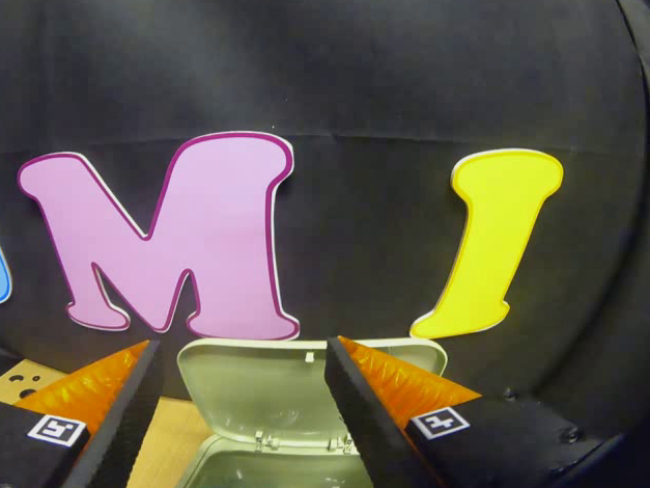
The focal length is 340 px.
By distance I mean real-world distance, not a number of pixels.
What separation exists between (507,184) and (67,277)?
0.573 m

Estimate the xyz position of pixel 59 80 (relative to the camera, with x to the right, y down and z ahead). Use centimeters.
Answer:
(-28.4, -20.4, 23.5)

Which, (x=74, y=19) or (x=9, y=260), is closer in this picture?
(x=74, y=19)

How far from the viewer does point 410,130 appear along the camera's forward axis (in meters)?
0.305

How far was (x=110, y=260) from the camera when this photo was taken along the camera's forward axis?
34.4 centimetres

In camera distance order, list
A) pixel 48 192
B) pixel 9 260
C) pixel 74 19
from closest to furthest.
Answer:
pixel 74 19 → pixel 48 192 → pixel 9 260

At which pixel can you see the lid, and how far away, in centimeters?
(289, 391), 23.0 centimeters

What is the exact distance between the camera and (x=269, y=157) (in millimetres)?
304

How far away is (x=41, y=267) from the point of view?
34.4 cm

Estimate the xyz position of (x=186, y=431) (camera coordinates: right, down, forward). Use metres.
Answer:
(-0.246, 0.453, 0.541)

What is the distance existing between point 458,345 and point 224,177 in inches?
17.43

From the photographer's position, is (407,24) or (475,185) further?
(475,185)

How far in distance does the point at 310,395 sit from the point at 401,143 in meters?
0.266

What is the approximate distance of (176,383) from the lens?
1.767 feet

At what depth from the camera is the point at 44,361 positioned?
542mm

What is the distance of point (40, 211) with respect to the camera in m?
0.302

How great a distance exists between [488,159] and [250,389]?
33.3cm

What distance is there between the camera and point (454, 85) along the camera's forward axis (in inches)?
11.28
